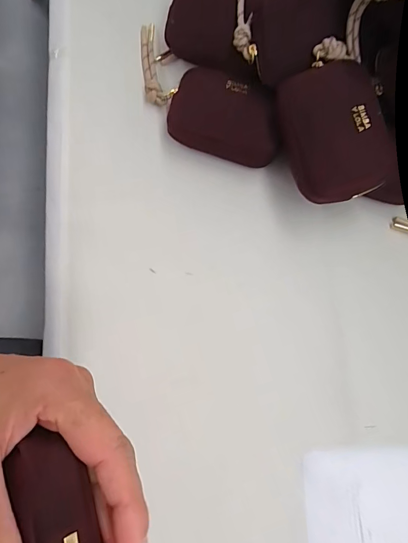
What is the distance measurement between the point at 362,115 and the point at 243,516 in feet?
1.17

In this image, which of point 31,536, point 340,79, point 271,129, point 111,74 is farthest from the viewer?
point 111,74

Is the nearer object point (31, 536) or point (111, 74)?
point (31, 536)

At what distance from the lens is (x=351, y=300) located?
0.35 meters

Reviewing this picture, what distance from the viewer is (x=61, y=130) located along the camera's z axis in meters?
0.37

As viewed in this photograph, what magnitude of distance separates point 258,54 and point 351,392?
31.6 cm

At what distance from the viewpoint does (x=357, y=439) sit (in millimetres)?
313

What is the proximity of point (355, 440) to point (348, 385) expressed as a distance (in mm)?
46

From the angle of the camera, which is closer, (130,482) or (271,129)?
(130,482)

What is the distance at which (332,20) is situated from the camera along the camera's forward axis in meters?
0.31

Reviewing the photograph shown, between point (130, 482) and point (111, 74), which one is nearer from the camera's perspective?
point (130, 482)

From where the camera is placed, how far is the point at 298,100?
1.036 ft

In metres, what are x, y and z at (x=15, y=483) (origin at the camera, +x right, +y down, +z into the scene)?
(-0.070, 0.079, 0.135)

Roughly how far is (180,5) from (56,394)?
36.9 centimetres

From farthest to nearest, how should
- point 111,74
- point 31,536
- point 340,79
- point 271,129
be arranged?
point 111,74
point 271,129
point 340,79
point 31,536

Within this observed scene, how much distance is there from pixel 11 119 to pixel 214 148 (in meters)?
1.44

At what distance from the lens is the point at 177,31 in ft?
1.16

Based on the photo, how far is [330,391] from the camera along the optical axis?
13.19 inches

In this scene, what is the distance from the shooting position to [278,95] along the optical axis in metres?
0.32

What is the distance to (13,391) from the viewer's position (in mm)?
147

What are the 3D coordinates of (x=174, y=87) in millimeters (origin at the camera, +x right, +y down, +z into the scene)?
(-28, -179, 353)

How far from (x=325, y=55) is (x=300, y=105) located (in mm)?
48

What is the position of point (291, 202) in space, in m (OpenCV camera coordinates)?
(0.084, -0.067, 0.349)
